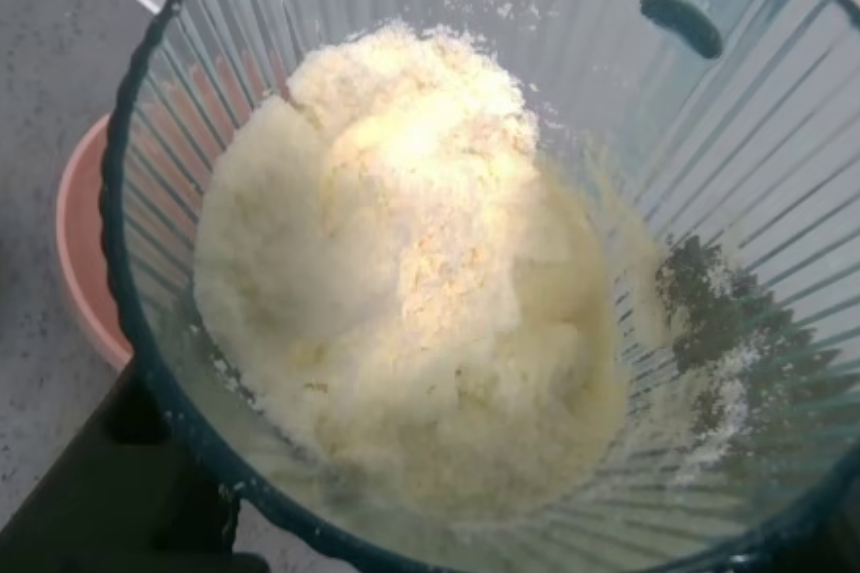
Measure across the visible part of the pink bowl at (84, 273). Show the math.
Actual size ≈ 8.1 cm
Opposite edges: (78, 144), (99, 353)
Apparent size = √((99 − 78)² + (353 − 144)²) = 210 px
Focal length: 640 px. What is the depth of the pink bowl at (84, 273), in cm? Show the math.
Distance from the camera = focal length × actual size ÷ apparent size = 640 × 8.1 ÷ 210 = 24.7 cm
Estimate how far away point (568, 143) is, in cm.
11.8
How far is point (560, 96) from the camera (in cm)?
11.6
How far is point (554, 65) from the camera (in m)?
0.114
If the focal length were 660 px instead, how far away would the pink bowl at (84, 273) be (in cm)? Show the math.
Distance from the camera = focal length × actual size ÷ apparent size = 660 × 8.1 ÷ 210 = 25.5 cm
